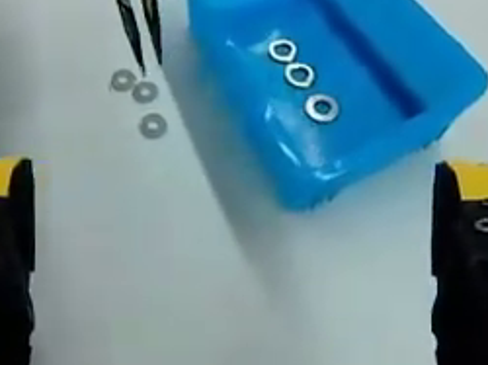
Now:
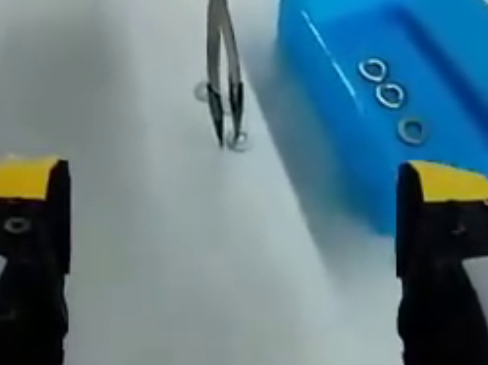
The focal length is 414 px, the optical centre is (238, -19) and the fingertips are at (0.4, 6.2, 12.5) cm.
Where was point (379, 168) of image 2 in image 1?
[287, 146]
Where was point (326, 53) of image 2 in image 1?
[236, 38]
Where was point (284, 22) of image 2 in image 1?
[193, 10]
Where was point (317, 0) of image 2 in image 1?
out of view
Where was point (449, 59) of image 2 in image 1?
[362, 36]
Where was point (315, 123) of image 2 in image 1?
[224, 106]
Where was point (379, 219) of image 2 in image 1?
[288, 197]
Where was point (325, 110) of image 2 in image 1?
[234, 93]
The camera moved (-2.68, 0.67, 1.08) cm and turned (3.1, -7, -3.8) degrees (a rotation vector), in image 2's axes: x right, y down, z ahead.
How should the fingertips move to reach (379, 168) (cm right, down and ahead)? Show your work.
In image 1: (287, 146)
Lens distortion: too large to triangulate
Depth by eye ≈ 15.3 cm
Right of the camera ≈ 5.9 cm
Down from the camera ≈ 7.8 cm
From the fingertips = (right, down, depth) − fingertips = (5.9, 7.8, 15.3) − (0.4, 6.2, 12.5) = (5.5, 1.6, 2.8) cm
Between the fingers? no
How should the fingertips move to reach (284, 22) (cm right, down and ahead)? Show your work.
In image 1: (193, 10)
Lens distortion: small
With the camera's turn undone = (193, 10) rotated by (-3.1, 7, 3.8) degrees = (241, 31)
Shift in x = 241 − 284 = -43 px
Pixels from centre = 241 − 238 = 3 px
Depth = (focal length × move right − pixels from centre × move ahead) ÷ shift = (414 × (-2.68) − 3 × 1.08) ÷ (-43) = (-1109.52 − 3.24) ÷ (-43) = -1112.76 ÷ (-43) = 25.9 cm
Right of the camera = (x − centre x) × depth ÷ focal length = (284 − 238) × 25.9 ÷ 414 = 2.9 cm
Down from the camera = (y − centre y) × depth ÷ focal length = (22 − (-19)) × 25.9 ÷ 414 = 2.6 cm
From the fingertips = (right, down, depth) − fingertips = (2.9, 2.6, 25.9) − (0.4, 6.2, 12.5) = (2.5, -3.6, 13.4) cm
Between the fingers? no
